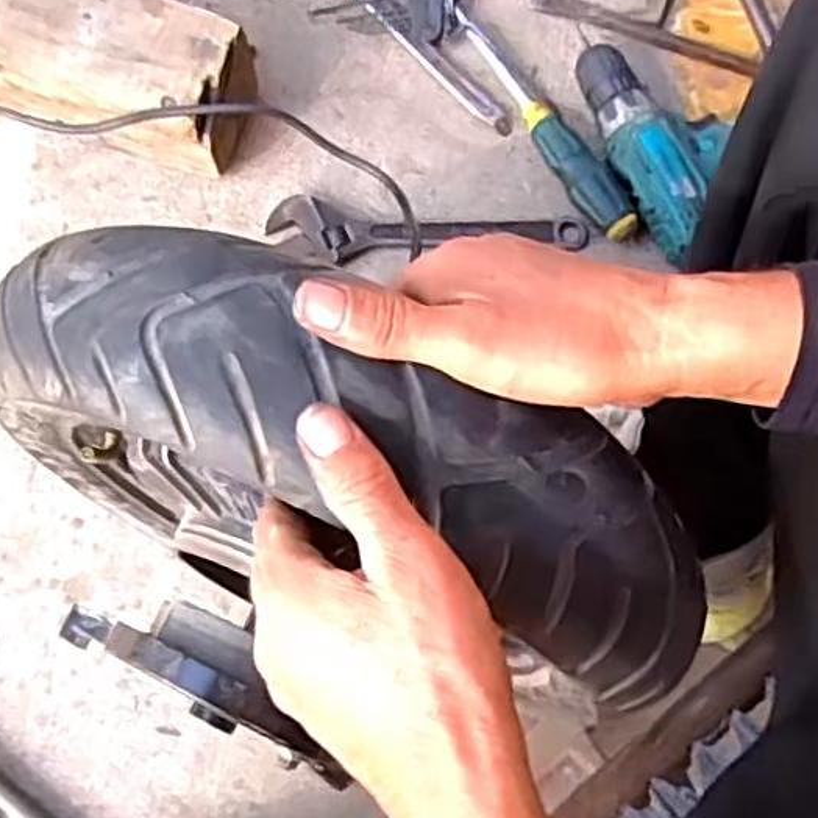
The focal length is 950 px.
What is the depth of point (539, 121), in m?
0.732
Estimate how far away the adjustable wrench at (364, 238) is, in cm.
73.8
